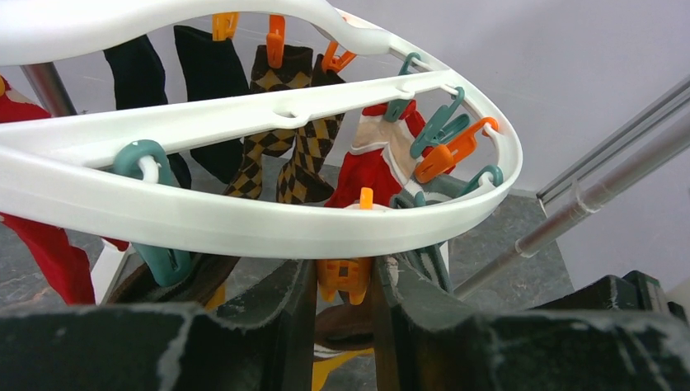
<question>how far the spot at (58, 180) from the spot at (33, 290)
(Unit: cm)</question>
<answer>54.6 cm.</answer>
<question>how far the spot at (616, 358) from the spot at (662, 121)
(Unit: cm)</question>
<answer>83.5 cm.</answer>
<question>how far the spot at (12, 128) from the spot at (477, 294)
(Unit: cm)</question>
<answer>69.0 cm.</answer>
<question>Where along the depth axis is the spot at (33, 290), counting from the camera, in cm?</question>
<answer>48.2 cm.</answer>
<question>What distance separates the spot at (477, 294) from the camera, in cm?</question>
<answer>66.0 cm.</answer>
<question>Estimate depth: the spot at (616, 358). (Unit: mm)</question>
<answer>30 mm.</answer>
